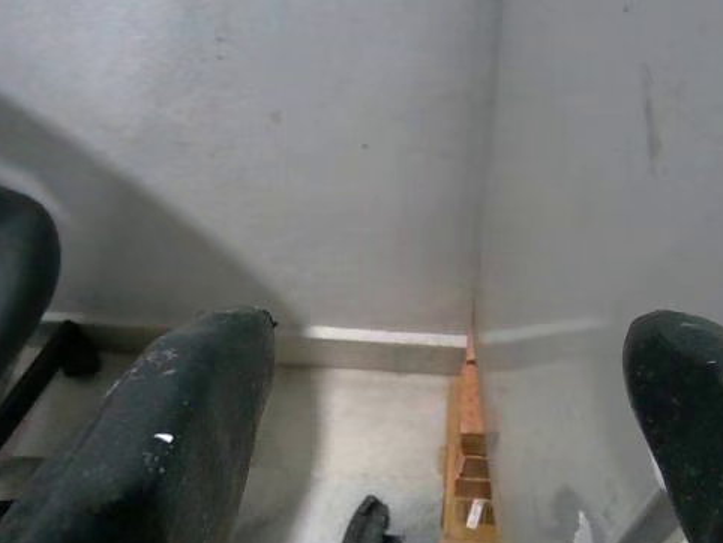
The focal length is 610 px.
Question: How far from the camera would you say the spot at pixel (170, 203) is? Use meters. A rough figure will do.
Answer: Approximately 0.75 meters.

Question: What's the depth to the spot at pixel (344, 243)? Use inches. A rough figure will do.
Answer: Roughly 30 inches from the viewpoint.

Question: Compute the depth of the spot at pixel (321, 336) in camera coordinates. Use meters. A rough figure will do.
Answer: Close to 0.88 meters.

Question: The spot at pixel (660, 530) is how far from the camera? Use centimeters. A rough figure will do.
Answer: 21 centimeters or so.

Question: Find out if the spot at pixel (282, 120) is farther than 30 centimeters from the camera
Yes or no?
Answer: yes

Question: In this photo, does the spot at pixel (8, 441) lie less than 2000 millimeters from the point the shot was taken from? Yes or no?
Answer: yes

